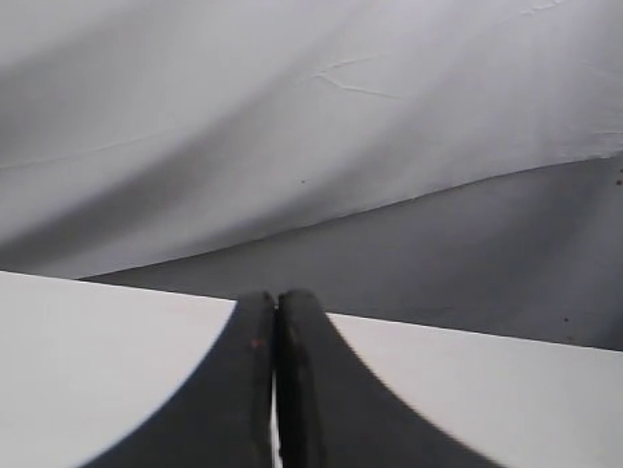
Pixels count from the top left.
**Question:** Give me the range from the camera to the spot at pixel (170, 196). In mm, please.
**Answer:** It's 1051 mm away.

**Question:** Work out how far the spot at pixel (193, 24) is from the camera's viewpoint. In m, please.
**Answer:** Roughly 0.927 m from the viewpoint.

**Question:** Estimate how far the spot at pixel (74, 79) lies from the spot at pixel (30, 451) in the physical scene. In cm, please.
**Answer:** I get 59.9 cm.

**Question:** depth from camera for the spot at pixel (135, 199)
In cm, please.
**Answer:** Maybe 103.6 cm.

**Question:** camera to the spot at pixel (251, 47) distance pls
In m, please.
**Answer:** Roughly 0.966 m.

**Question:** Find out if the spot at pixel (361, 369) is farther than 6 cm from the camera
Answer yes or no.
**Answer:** yes

